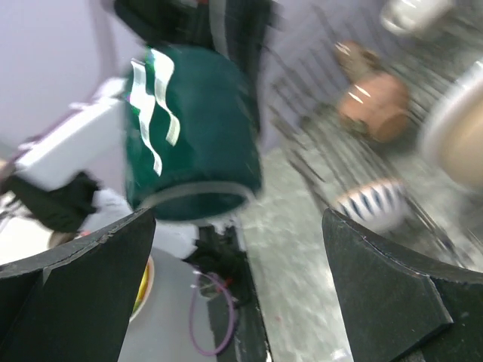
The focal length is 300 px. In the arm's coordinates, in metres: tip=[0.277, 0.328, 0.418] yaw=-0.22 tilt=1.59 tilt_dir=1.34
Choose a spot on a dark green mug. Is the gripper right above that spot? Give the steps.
Dark green mug: at (193, 170)
Spot straight below the gripper: (423, 352)
Offset right in the image ≈ -0.008 m
Offset up in the image ≈ 0.018 m
Image right, in the arm's axes = (cos(yaw), sin(yaw)) = (cos(-0.22), sin(-0.22)) = (0.976, -0.218)
Image up, in the arm's axes = (-sin(yaw), cos(yaw)) = (0.218, 0.976)
Move = offset right × image right + offset up × image up = -0.008 × (0.976, -0.218) + 0.018 × (0.218, 0.976) = (-0.004, 0.019) m
New position = tip + move = (0.277, 0.328) + (-0.004, 0.019) = (0.273, 0.347) m
Distance to move = √((-0.004)² + 0.019²) = 0.019 m
Lined up (within 0.02 m)? 0.019 < 0.02, so yes
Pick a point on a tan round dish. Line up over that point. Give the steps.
Tan round dish: at (373, 107)
Spot straight below the gripper: (423, 352)
Offset right in the image ≈ 0.071 m (measured parallel to the ground, though from here the point appears left of the landing spot)
Offset up in the image ≈ 0.330 m
Image right, in the arm's axes = (cos(yaw), sin(yaw)) = (cos(-0.22), sin(-0.22)) = (0.976, -0.218)
Image up, in the arm's axes = (-sin(yaw), cos(yaw)) = (0.218, 0.976)
Move = offset right × image right + offset up × image up = 0.071 × (0.976, -0.218) + 0.330 × (0.218, 0.976) = (0.141, 0.307) m
New position = tip + move = (0.277, 0.328) + (0.141, 0.307) = (0.418, 0.635) m
Distance to move = √(0.141² + 0.307²) = 0.338 m
Lined up to begin with (within 0.02 m)? 0.338 ≥ 0.02, so no
